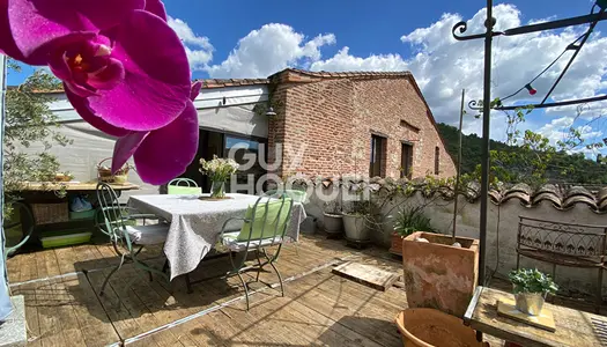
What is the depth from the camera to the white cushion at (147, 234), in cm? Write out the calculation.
Opposite edges: (126, 230), (169, 227)
Real size parallel to the image plane ≈ 39.3 cm
Size in the image = √((169 - 126)² + (230 - 227)²) = 43 px
Focal length ≈ 280 px
Depth = focal length · real size / size in the image = 280 · 39.3 / 43 = 255.9 cm
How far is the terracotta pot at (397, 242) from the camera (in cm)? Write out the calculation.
Opposite edges: (397, 232), (395, 255)
Real size parallel to the image plane ≈ 30.6 cm
Size in the image = √((397 - 395)² + (255 - 232)²) = 23 px
Depth = focal length · real size / size in the image = 280 · 30.6 / 23 = 372.5 cm
